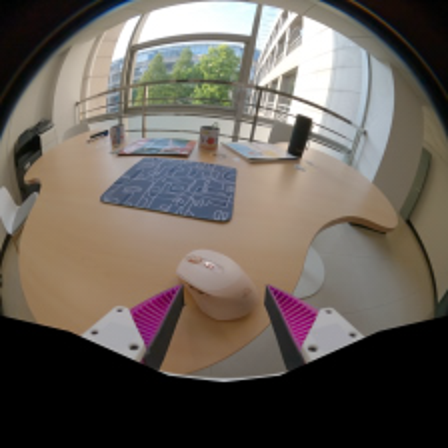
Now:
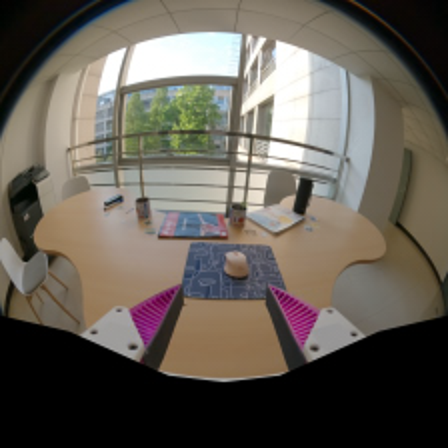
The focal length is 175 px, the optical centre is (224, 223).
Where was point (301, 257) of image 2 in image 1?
[275, 187]
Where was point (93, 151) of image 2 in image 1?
[99, 102]
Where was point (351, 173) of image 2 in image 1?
[367, 146]
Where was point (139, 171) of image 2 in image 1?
[141, 116]
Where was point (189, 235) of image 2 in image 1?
[147, 152]
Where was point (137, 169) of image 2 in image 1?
[140, 115]
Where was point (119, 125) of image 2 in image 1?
[127, 77]
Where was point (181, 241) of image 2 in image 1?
[136, 157]
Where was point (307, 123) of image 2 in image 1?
[327, 93]
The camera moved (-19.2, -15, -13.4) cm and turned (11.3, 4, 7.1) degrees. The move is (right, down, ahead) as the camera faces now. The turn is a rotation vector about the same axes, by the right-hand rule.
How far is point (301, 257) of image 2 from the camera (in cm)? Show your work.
In image 1: (275, 187)
Lens distortion: too large to triangulate
Estimated depth ≈ 61.6 cm
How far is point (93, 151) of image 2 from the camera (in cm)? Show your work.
In image 1: (99, 102)
Lens distortion: too large to triangulate
Estimated depth ≈ 184.3 cm
